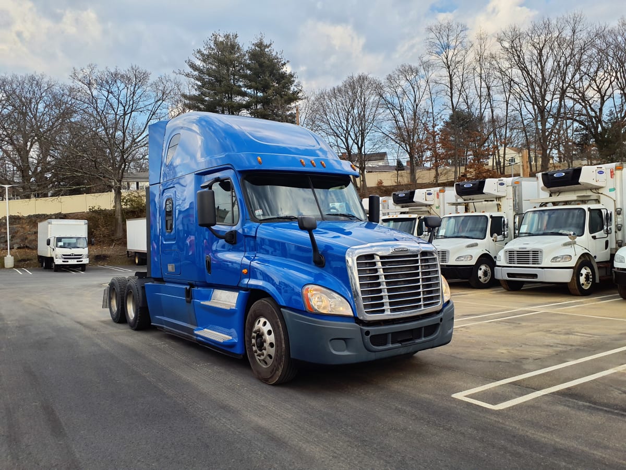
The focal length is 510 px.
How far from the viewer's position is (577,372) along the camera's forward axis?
588 centimetres

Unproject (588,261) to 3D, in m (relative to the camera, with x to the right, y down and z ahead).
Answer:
(7.12, 0.68, 13.12)

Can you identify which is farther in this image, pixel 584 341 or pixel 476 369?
pixel 584 341

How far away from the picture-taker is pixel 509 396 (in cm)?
505

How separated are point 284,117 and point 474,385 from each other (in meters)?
39.0

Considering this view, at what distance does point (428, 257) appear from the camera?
5762 millimetres

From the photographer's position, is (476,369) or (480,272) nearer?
(476,369)

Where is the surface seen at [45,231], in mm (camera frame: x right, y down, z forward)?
(-18719, -274, 35500)

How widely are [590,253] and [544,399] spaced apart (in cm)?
973

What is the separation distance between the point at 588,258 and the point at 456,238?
160 inches

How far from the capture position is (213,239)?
21.9ft

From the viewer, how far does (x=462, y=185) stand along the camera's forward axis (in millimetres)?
17672

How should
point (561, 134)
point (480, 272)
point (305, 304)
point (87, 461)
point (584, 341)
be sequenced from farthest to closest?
point (561, 134) → point (480, 272) → point (584, 341) → point (305, 304) → point (87, 461)

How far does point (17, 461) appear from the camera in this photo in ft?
12.6

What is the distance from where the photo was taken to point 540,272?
12992 mm

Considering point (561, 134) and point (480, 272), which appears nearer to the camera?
point (480, 272)

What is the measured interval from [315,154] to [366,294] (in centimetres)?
245

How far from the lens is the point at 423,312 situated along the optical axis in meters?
5.59

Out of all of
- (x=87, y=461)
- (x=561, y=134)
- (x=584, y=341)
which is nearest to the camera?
(x=87, y=461)

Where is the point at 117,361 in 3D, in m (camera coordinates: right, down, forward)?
(-2.71, 1.75, 7.03)

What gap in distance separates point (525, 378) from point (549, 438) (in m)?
1.76

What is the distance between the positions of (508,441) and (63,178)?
45.1 metres

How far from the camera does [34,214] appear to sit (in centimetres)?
5162
